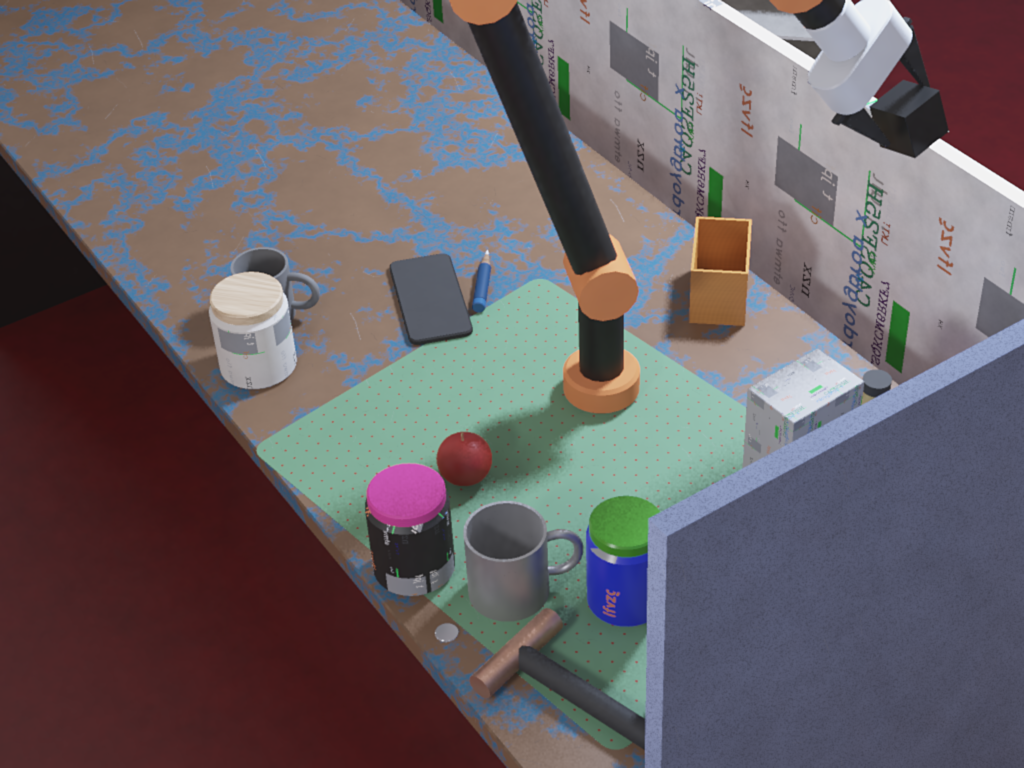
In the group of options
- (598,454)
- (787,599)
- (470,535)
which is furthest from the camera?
(598,454)

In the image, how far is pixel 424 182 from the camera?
93.09 inches

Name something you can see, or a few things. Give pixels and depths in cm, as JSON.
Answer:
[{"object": "jar", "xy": [619, 560], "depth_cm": 171.0}, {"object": "coin", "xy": [446, 632], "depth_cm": 177.8}]

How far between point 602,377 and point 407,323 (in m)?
0.27

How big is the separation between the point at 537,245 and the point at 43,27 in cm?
94.9

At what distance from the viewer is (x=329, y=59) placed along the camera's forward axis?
260.7 cm

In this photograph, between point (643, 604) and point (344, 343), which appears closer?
point (643, 604)

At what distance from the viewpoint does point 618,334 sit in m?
1.96

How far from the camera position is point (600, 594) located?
5.749 feet

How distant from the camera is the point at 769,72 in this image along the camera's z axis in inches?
85.51

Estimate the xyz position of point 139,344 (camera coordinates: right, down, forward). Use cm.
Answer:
(-65.7, -7.0, 314.3)

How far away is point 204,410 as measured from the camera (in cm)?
300.6

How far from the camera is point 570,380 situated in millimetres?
2005

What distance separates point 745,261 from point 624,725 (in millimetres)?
725

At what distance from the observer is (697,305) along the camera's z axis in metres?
2.11

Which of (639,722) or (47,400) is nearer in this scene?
(639,722)

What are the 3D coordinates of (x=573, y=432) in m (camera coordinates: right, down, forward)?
(0.069, 0.054, 1.991)

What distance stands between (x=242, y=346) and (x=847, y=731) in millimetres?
855
